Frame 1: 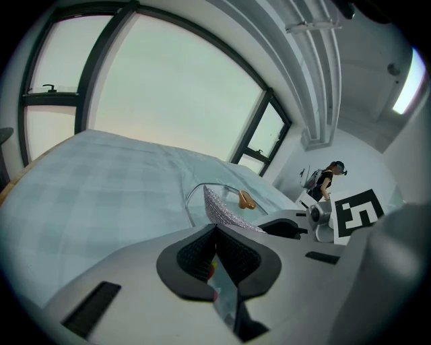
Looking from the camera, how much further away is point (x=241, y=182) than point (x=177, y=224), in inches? 14.8 in
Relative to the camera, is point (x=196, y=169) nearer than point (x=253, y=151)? yes
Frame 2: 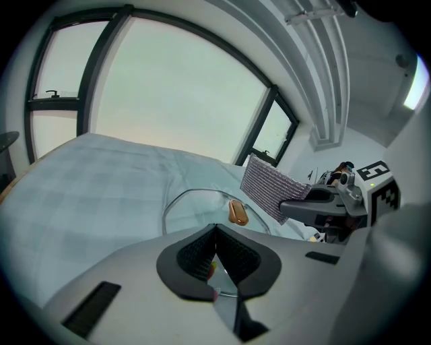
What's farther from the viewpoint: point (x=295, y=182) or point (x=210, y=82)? point (x=210, y=82)
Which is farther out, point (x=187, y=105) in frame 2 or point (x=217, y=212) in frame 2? point (x=187, y=105) in frame 2
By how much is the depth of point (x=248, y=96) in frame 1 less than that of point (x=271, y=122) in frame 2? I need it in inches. 8.2 in
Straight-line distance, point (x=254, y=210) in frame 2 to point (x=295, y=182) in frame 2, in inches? 10.5 in
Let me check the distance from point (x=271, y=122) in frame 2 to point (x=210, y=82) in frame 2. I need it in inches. 36.5 in
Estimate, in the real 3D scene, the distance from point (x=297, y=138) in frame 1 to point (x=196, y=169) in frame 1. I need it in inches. 73.4 in
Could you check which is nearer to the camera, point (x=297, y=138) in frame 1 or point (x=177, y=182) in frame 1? point (x=177, y=182) in frame 1
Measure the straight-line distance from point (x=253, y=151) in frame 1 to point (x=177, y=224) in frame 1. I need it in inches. 58.4 in
